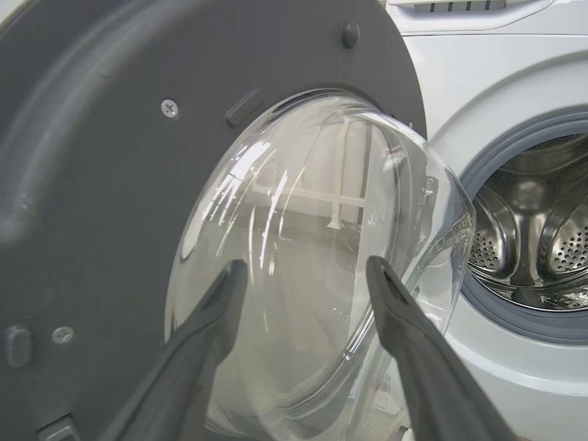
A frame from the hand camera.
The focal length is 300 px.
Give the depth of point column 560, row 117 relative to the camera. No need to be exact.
About 32 centimetres.
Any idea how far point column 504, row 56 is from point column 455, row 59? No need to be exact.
About 5 centimetres.
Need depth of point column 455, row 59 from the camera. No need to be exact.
About 35 centimetres.
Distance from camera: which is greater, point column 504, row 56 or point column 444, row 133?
Point column 444, row 133.
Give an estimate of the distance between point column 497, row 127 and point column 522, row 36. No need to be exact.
About 10 centimetres.
